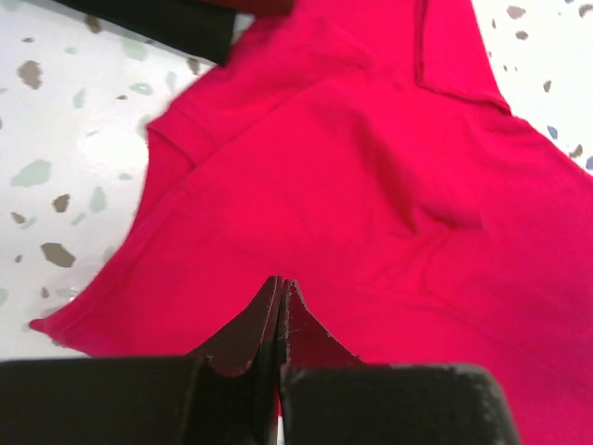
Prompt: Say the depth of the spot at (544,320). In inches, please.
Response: Around 13.4in.

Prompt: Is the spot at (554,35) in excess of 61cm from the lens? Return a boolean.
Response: false

